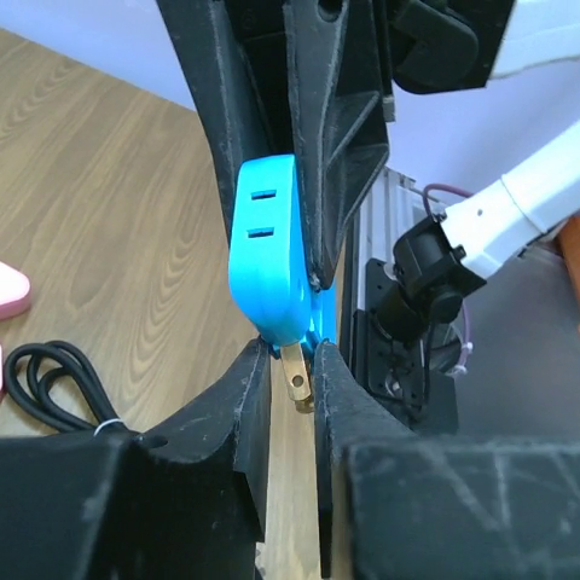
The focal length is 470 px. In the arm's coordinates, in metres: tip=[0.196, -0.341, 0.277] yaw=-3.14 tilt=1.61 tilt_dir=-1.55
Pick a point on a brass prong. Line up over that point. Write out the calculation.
Brass prong: at (294, 376)
Where the gripper would land: (294, 348)
Gap right in the picture ≈ -0.001 m
Gap up in the picture ≈ -0.014 m
Picture right, in the arm's axes = (cos(yaw), sin(yaw)) = (cos(-3.14), sin(-3.14)) = (-1.000, -0.002)
Picture up, in the arm's axes = (-sin(yaw), cos(yaw)) = (0.002, -1.000)
Move = gap right · picture right + gap up · picture up = -0.001 · (-1.000, -0.002) + (-0.014) · (0.002, -1.000) = (0.001, 0.014) m
Target = tip + move = (0.196, -0.341) + (0.001, 0.014) = (0.197, -0.327) m
Distance to move = √(0.001² + 0.014²) = 0.014 m
Lined up before the move (within 0.02 m)? 0.014 < 0.02, so yes
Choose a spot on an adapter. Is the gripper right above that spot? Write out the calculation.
Adapter: at (267, 242)
Where the gripper would land: (294, 348)
Gap right in the picture ≈ -0.020 m
Gap up in the picture ≈ 0.005 m
Picture right, in the arm's axes = (cos(yaw), sin(yaw)) = (cos(-3.14), sin(-3.14)) = (-1.000, -0.002)
Picture up, in the arm's axes = (-sin(yaw), cos(yaw)) = (0.002, -1.000)
Move = gap right · picture right + gap up · picture up = -0.020 · (-1.000, -0.002) + 0.005 · (0.002, -1.000) = (0.020, -0.005) m
Target = tip + move = (0.196, -0.341) + (0.020, -0.005) = (0.216, -0.346) m
Distance to move = √(0.020² + (-0.005)²) = 0.021 m
Lined up (within 0.02 m)? 0.021 ≥ 0.02, so no
